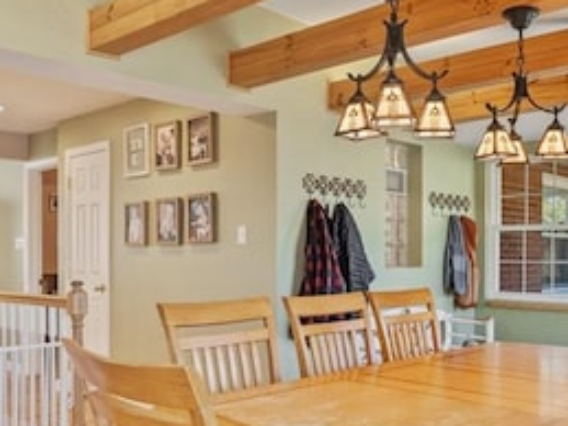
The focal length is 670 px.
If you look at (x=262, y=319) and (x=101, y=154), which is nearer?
(x=262, y=319)

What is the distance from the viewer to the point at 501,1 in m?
2.63

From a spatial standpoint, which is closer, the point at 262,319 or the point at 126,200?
the point at 262,319

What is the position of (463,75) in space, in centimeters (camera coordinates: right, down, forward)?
(96, -72, 353)

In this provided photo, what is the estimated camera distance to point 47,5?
3.01 metres

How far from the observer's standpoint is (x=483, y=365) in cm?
253

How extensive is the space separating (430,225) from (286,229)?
1666 mm

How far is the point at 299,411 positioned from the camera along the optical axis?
6.01 feet

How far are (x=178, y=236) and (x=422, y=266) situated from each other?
183 cm

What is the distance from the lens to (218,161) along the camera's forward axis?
4.42 metres

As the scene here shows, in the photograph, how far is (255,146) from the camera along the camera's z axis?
414cm

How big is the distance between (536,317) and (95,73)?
149 inches

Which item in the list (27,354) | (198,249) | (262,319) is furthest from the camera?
(198,249)

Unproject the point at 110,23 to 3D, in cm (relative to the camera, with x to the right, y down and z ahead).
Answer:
(-71, -79, 302)

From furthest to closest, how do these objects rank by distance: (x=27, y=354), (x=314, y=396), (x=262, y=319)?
(x=27, y=354) > (x=262, y=319) > (x=314, y=396)

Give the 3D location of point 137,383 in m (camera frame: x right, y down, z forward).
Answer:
(-0.25, 0.30, 1.19)

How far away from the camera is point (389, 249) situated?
16.7 feet

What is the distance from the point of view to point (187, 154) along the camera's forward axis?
4.69m

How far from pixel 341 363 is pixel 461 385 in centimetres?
64

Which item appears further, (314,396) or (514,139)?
(514,139)

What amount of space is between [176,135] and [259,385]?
273 centimetres

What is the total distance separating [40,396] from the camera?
3647 millimetres

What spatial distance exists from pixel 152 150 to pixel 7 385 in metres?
1.97
